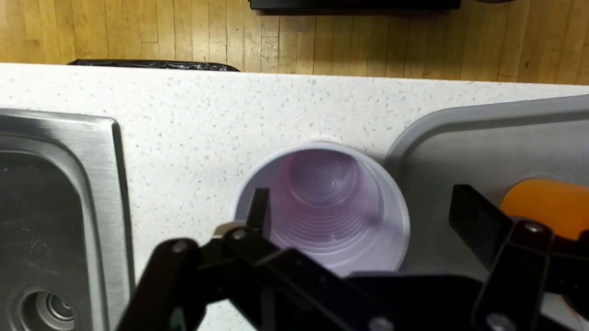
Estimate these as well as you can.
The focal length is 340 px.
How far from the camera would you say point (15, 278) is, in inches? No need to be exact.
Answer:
Its depth is about 19 inches.
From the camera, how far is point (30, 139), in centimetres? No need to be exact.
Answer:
About 30 centimetres from the camera.
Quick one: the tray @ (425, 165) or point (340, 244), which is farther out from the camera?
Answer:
The tray @ (425, 165) sits farther back.
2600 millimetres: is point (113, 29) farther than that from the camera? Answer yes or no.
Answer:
no
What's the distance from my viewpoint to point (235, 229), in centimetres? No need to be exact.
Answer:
Around 12 centimetres.
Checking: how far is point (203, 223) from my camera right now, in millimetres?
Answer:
Estimated at 303 millimetres.
